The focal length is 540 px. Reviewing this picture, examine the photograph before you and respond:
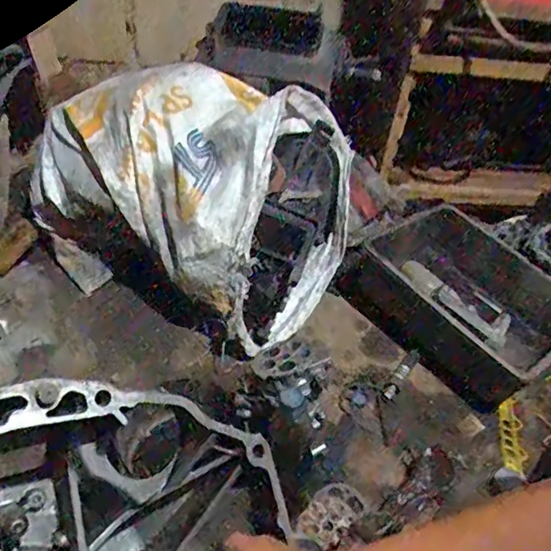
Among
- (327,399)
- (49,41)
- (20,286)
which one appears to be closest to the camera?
(327,399)

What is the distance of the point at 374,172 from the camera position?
3.889 feet

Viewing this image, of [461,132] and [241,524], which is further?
[461,132]

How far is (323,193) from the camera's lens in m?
1.026

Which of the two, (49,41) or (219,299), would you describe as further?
(49,41)

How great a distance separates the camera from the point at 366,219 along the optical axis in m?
1.209

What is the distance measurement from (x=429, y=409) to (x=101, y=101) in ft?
2.684

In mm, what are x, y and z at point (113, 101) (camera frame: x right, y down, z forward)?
(-295, -317, 988)

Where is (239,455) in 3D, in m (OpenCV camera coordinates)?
(-0.034, 0.168, 0.505)

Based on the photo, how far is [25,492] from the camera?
19.55 inches

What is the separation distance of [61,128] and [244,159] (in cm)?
40.1

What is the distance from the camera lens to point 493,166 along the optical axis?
1.131 meters

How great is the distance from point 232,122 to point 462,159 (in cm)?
58.0

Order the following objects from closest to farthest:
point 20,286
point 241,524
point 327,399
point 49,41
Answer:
point 241,524 → point 327,399 → point 20,286 → point 49,41

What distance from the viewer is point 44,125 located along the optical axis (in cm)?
109.0

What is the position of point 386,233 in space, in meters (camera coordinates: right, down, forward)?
(0.246, -0.093, 1.205)

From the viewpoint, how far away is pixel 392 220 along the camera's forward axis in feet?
3.911

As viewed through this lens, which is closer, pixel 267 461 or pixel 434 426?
pixel 267 461

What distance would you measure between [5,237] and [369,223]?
753 millimetres

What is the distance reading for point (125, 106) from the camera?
97.5 centimetres

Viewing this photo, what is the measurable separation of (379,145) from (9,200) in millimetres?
763

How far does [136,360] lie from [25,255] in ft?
1.049

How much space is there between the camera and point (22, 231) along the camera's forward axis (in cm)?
107.6
